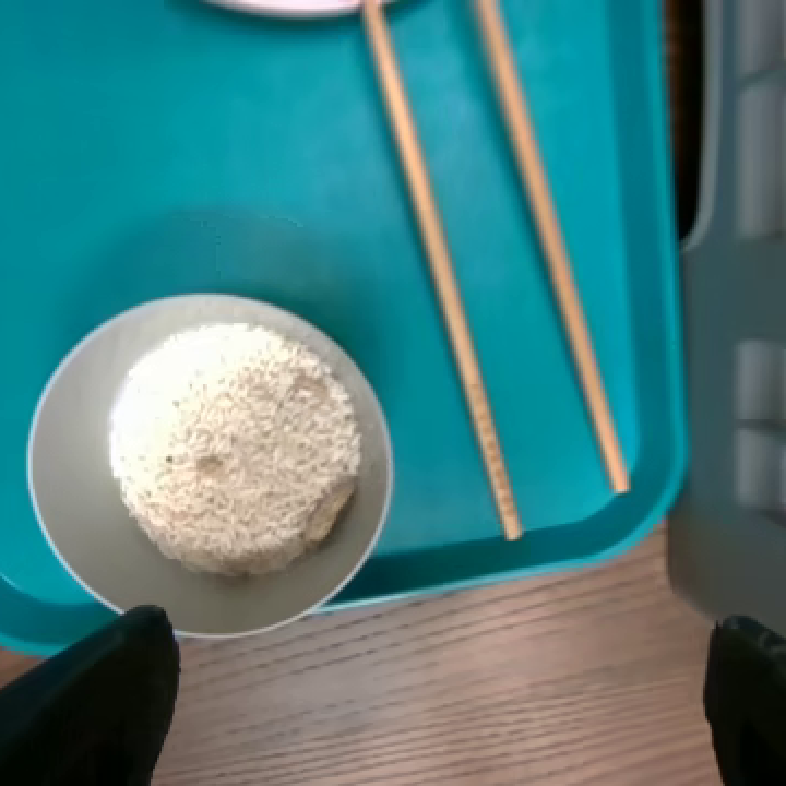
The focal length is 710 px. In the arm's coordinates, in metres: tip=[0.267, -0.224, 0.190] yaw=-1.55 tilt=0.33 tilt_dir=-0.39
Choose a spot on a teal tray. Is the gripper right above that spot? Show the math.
Teal tray: at (9, 175)
Where the gripper would land: (383, 425)
Error right in the image ≈ -0.133 m
Error up in the image ≈ 0.087 m
Image right, in the arm's axes = (cos(yaw), sin(yaw)) = (cos(-1.55), sin(-1.55)) = (0.021, -1.000)
Image up, in the arm's axes = (-sin(yaw), cos(yaw)) = (1.000, 0.021)
Move = error right × image right + error up × image up = -0.133 × (0.021, -1.000) + 0.087 × (1.000, 0.021) = (0.084, 0.135) m
Goal = tip + move = (0.267, -0.224) + (0.084, 0.135) = (0.351, -0.089) m
Distance to move = √(0.084² + 0.135²) = 0.159 m
Lined up (within 0.02 m)? 0.159 ≥ 0.02, so no
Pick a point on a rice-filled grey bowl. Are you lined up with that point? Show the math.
Rice-filled grey bowl: at (208, 463)
Where the gripper would land: (383, 425)
Error right in the image ≈ -0.064 m
Error up in the image ≈ -0.020 m
Image right, in the arm's axes = (cos(yaw), sin(yaw)) = (cos(-1.55), sin(-1.55)) = (0.021, -1.000)
Image up, in the arm's axes = (-sin(yaw), cos(yaw)) = (1.000, 0.021)
Move = error right × image right + error up × image up = -0.064 × (0.021, -1.000) + (-0.020) × (1.000, 0.021) = (-0.021, 0.064) m
Goal = tip + move = (0.267, -0.224) + (-0.021, 0.064) = (0.246, -0.160) m
Distance to move = √((-0.021)² + 0.064²) = 0.067 m
Lined up (within 0.02 m)? 0.067 ≥ 0.02, so no
